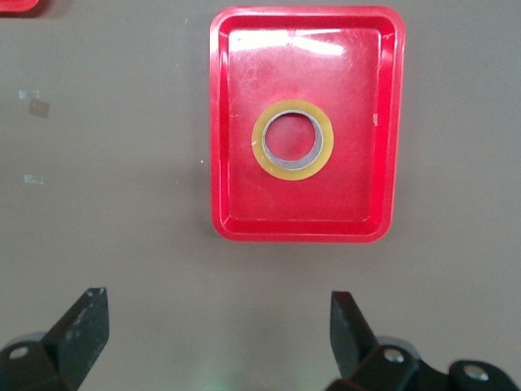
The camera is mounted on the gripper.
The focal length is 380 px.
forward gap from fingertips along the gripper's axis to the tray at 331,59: 396 mm
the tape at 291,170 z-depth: 534 mm
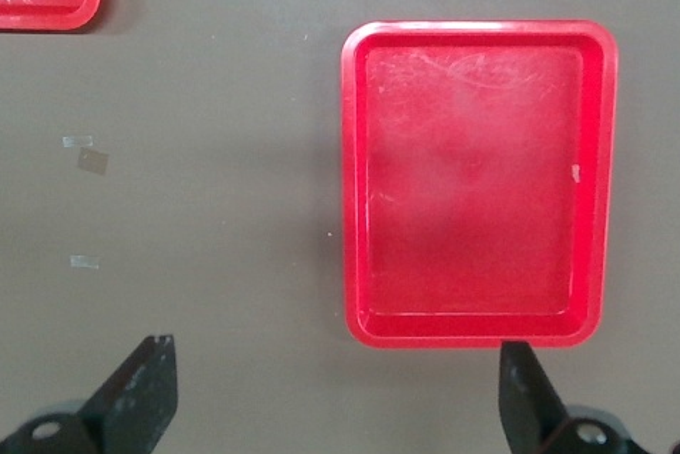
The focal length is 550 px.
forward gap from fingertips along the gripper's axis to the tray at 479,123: 402 mm
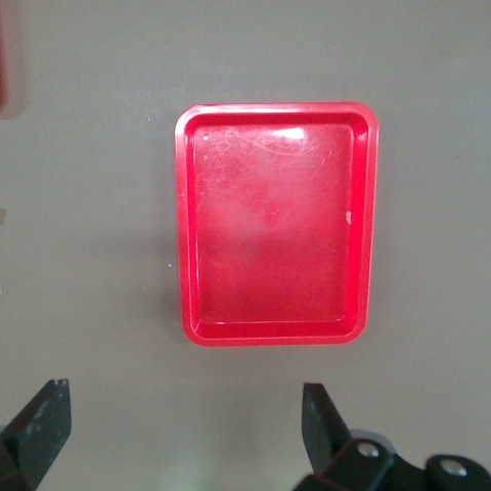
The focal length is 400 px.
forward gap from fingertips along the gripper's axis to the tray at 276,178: 397 mm
